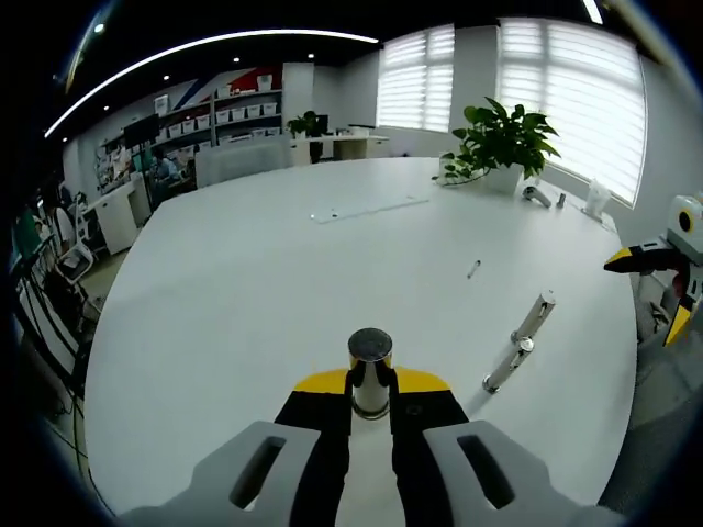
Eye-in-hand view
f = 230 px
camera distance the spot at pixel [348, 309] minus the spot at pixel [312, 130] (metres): -2.594
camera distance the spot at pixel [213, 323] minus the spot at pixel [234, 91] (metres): -2.853
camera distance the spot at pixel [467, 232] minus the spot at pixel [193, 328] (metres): 0.217
